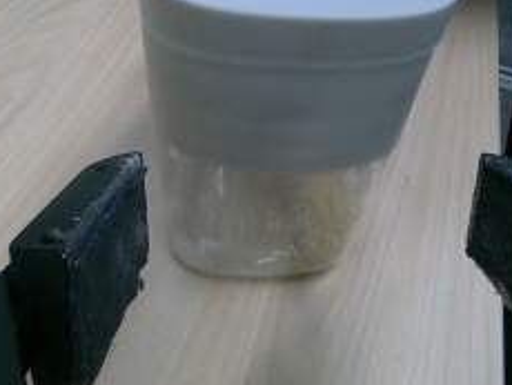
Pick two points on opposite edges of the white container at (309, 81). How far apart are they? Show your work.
True size ≈ 6.5 cm
Endpoints: (150, 81), (419, 81)
Apparent size = 419 − 150 = 269 px
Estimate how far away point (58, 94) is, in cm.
23.3
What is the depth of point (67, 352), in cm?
7.0
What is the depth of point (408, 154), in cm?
22.7
